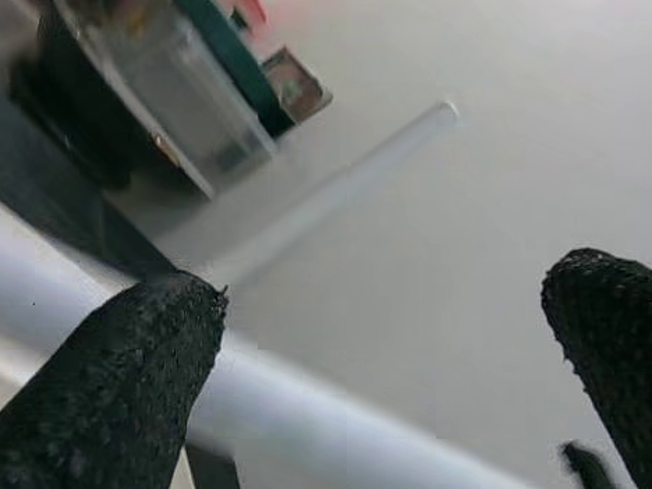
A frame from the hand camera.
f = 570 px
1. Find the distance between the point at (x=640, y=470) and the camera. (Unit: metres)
0.071 m
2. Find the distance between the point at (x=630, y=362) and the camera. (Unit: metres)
0.077 m
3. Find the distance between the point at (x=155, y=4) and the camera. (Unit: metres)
0.934 m
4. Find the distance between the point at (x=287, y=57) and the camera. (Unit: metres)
1.161 m
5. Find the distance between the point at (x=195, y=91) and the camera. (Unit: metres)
0.911 m
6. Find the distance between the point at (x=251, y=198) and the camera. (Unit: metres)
0.971 m
